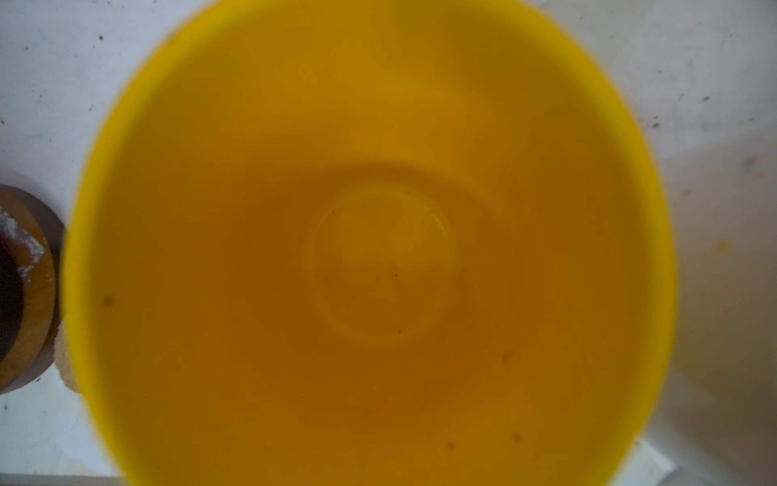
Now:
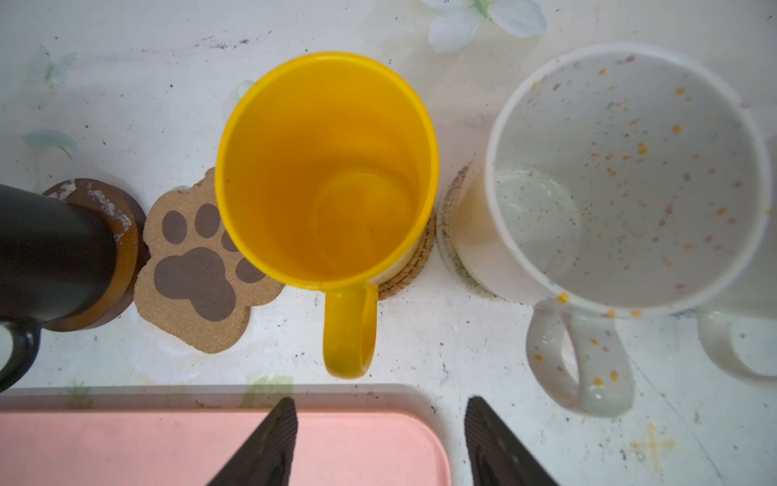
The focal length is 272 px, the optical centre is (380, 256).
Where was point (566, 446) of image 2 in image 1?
out of view
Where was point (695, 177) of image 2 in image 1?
out of view
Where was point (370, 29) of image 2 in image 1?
out of view
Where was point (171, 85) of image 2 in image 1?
[101, 37]
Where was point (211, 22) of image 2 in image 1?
out of view
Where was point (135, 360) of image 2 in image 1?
[64, 440]
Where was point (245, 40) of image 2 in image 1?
out of view
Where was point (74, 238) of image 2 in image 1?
out of view
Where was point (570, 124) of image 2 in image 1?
out of view
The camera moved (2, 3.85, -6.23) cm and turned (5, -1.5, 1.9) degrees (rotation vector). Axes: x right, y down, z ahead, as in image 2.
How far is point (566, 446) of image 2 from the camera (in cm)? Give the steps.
Match in image 1: out of view, so can't triangulate
Depth by eye ≈ 17.4 cm
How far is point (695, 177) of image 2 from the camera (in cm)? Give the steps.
Match in image 1: out of view, so can't triangulate
Depth by eye ≈ 10.5 cm
